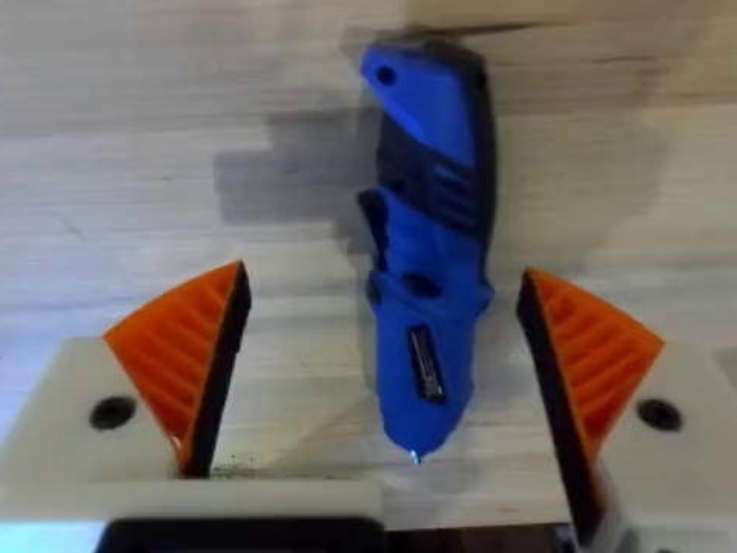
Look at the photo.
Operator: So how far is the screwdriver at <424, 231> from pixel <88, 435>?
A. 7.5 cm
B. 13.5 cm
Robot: B
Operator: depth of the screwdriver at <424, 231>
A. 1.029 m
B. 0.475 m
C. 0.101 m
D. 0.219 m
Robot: D
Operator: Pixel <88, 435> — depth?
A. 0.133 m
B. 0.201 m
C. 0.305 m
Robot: A
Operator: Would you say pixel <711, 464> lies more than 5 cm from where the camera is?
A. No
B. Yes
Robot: B
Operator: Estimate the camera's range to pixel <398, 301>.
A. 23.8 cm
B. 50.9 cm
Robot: A
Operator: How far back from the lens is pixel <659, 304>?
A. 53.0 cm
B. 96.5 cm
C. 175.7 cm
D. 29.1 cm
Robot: D
